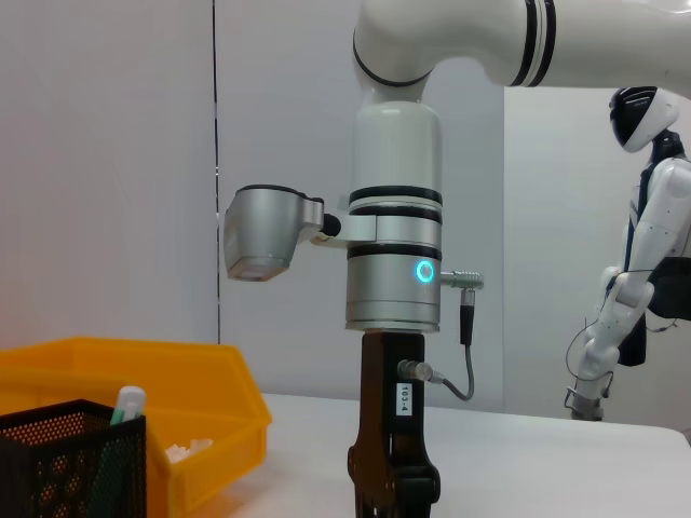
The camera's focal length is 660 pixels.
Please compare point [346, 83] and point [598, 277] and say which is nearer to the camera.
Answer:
point [346, 83]
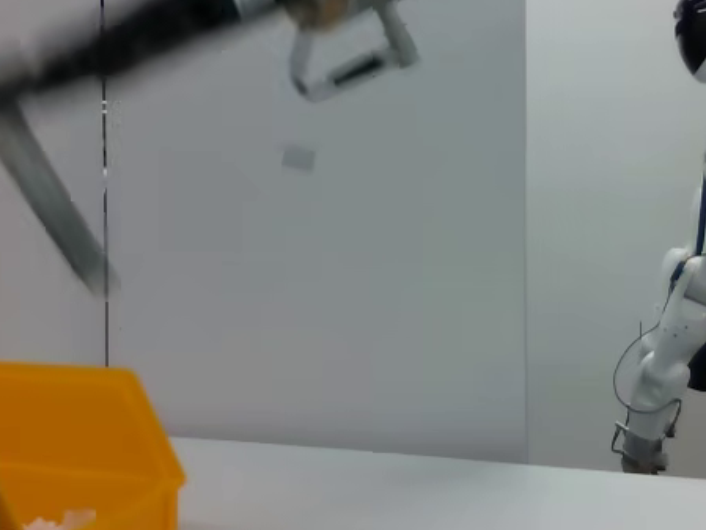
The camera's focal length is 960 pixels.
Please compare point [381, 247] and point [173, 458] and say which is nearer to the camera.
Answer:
point [173, 458]
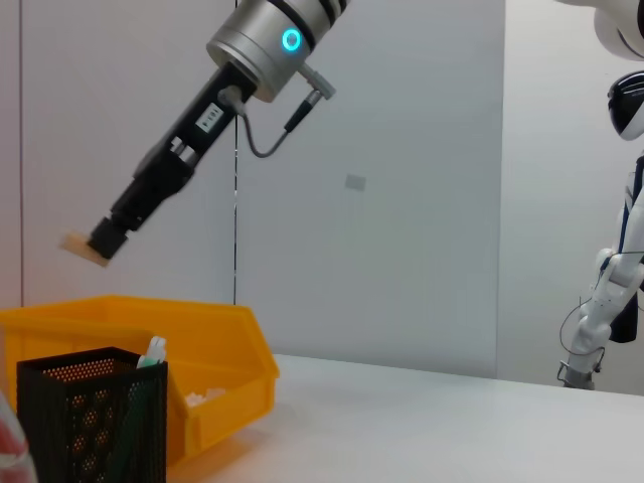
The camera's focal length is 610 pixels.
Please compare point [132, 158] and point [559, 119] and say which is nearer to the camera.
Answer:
point [132, 158]
